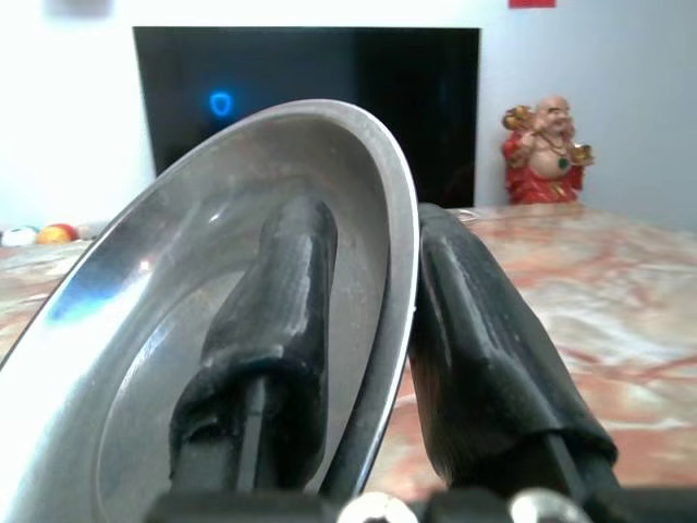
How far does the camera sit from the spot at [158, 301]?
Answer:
Approximately 20.0 centimeters
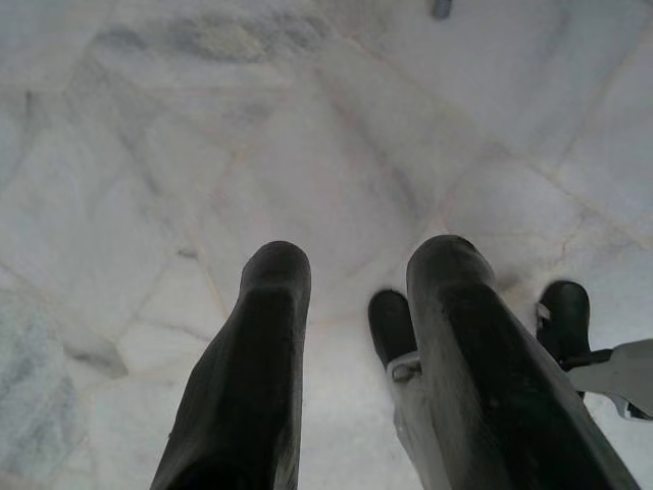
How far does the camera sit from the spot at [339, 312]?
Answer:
Approximately 62.6 centimeters
